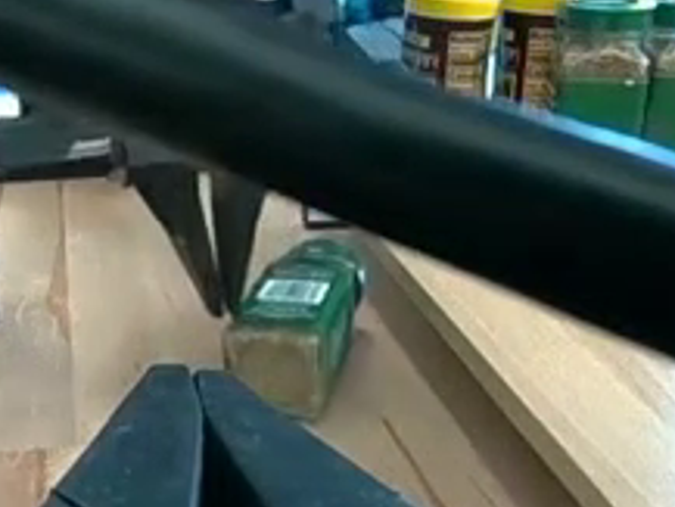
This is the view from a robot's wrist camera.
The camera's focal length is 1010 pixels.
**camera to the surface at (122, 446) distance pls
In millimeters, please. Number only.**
83

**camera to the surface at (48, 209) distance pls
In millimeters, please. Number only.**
664

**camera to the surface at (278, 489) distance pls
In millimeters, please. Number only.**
77

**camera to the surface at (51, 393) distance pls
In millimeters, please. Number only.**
449

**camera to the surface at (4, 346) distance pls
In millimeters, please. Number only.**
486

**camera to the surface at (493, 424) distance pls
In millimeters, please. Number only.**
453

